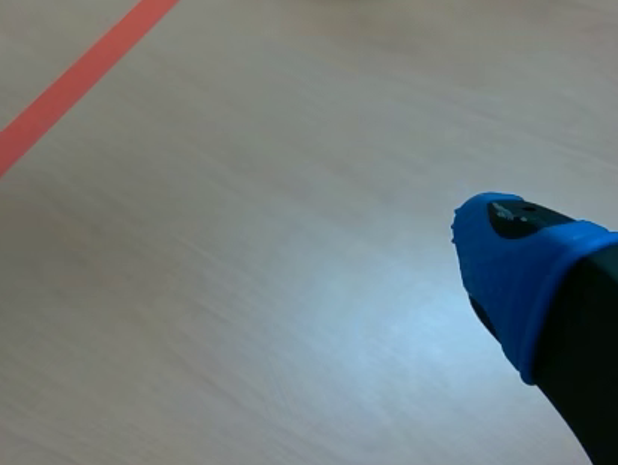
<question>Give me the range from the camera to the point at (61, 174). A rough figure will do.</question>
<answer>12 in or so.</answer>
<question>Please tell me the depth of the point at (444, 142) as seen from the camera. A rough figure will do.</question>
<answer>Close to 15 in.</answer>
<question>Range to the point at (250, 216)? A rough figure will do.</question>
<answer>Looks like 13 in.</answer>
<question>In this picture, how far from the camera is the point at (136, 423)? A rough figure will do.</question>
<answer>Depth: 11 in.</answer>
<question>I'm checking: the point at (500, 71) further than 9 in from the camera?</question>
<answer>Yes</answer>
